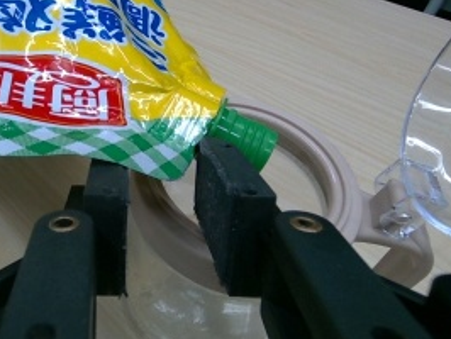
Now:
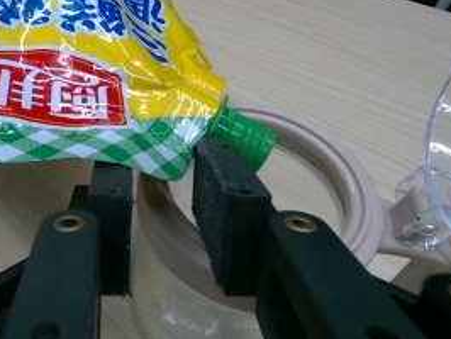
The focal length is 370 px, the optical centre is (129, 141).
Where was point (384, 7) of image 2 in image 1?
[373, 10]
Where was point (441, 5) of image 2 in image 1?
[430, 10]
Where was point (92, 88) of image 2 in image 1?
moved
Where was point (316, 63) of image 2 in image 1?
[306, 63]
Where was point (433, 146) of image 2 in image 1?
[409, 141]
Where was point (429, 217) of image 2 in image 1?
[404, 207]
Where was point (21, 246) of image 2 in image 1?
[15, 237]
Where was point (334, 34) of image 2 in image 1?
[324, 35]
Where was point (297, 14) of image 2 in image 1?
[289, 15]
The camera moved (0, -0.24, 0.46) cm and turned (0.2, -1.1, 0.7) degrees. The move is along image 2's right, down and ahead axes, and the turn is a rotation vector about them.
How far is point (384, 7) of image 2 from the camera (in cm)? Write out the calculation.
Same point in image 1: (373, 10)
Lens distortion: small
With the camera's turn undone = (373, 10) rotated by (-0.2, 1.1, -0.7) degrees = (381, 7)
Disparity in x = 381 - 384 = -3 px, too small to triangulate
Depth ~ 43.9 cm
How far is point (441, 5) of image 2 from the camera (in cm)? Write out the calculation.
Same point in image 1: (430, 10)
Lens distortion: small
With the camera's turn undone = (430, 10) rotated by (-0.2, 1.1, -0.7) degrees = (440, 6)
Disparity in x = 440 - 441 = -1 px, too small to triangulate
Depth ~ 135.2 cm
